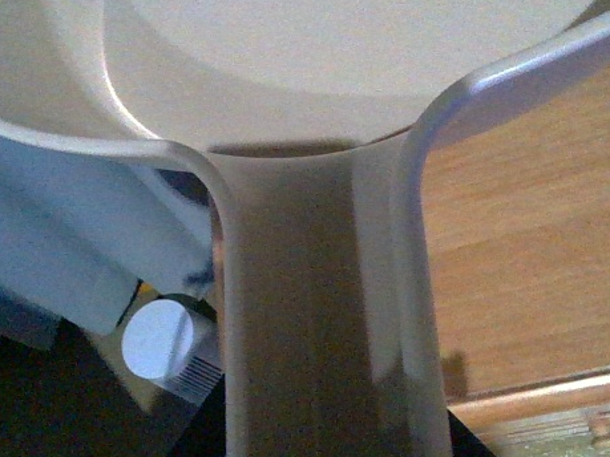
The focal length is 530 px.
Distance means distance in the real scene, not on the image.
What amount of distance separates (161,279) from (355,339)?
2.336 ft

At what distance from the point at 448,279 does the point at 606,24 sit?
0.22 meters

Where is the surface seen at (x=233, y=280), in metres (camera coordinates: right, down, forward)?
(-0.010, 0.008, 0.076)

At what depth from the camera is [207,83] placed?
0.579 feet

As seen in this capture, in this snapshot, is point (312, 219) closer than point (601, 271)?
Yes

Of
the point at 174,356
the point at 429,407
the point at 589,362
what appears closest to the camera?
the point at 429,407

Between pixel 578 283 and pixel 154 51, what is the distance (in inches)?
8.70

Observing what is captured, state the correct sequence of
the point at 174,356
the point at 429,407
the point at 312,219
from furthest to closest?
the point at 174,356
the point at 312,219
the point at 429,407

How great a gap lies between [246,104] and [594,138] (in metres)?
0.21

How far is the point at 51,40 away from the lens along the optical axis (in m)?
0.18

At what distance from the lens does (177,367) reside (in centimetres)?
66.7

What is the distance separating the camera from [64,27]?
18.8cm

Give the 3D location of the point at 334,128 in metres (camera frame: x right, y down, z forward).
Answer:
(0.008, -0.030, 0.161)

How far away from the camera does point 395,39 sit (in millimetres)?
160

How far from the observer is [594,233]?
0.28 metres

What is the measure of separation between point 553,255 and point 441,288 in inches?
2.24

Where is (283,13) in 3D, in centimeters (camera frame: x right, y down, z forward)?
(-0.7, -6.8, 17.2)

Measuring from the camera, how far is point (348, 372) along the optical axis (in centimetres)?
8.0

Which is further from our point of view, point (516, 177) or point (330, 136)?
point (516, 177)

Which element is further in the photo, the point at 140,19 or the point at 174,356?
the point at 174,356

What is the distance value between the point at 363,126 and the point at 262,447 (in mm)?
109

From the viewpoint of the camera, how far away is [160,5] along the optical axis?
0.607ft

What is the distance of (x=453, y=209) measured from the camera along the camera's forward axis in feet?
1.00
